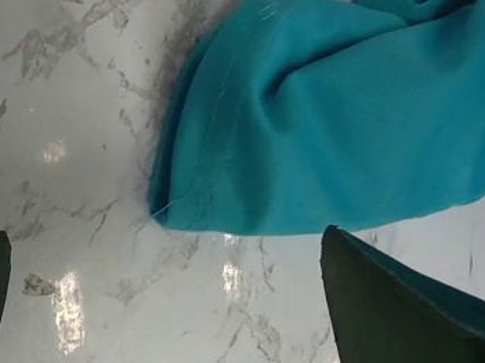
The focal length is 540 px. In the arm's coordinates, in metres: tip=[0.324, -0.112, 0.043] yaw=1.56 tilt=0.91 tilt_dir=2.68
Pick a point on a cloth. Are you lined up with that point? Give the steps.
Cloth: at (387, 106)
Going straight down, the gripper lands at: (112, 226)
Gap right in the image ≈ 0.095 m
Gap up in the image ≈ 0.040 m
Image right, in the arm's axes = (cos(yaw), sin(yaw)) = (cos(1.56), sin(1.56)) = (0.011, 1.000)
Image up, in the arm's axes = (-sin(yaw), cos(yaw)) = (-1.000, 0.011)
Move = gap right * image right + gap up * image up = 0.095 * (0.011, 1.000) + 0.040 * (-1.000, 0.011) = (-0.039, 0.095) m
Goal = tip + move = (0.324, -0.112) + (-0.039, 0.095) = (0.285, -0.017) m
Distance to move = sqrt((-0.039)^2 + 0.095^2) = 0.103 m
Lined up (within 0.02 m)? 0.103 >= 0.02, so no
